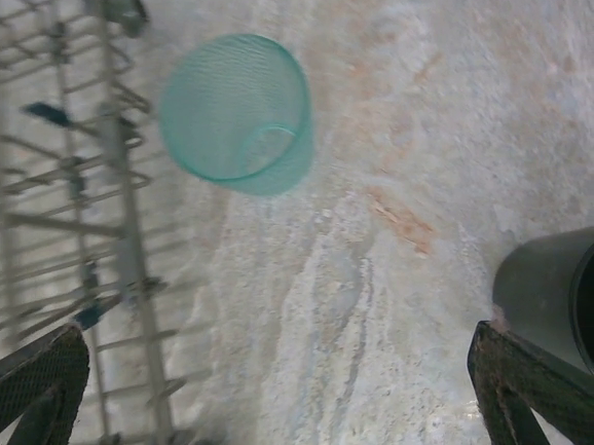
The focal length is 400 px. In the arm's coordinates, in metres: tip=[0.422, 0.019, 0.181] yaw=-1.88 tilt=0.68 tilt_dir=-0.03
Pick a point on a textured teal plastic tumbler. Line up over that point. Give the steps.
Textured teal plastic tumbler: pixel (236, 125)
Spot straight below the gripper: (336, 303)
Offset right in the picture ≈ -0.068 m
Offset up in the picture ≈ 0.127 m
Picture right, in the arm's axes = (cos(yaw), sin(yaw)) = (cos(-1.88), sin(-1.88)) = (-0.304, -0.953)
Picture up, in the arm's axes = (-sin(yaw), cos(yaw)) = (0.953, -0.304)
Move = offset right × picture right + offset up × picture up = -0.068 × (-0.304, -0.953) + 0.127 × (0.953, -0.304) = (0.142, 0.026) m
Goal = tip + move = (0.422, 0.019) + (0.142, 0.026) = (0.564, 0.045) m
Distance to move = √(0.142² + 0.026²) = 0.144 m
Lined up before the move (within 0.02 m)? 0.144 ≥ 0.02, so no
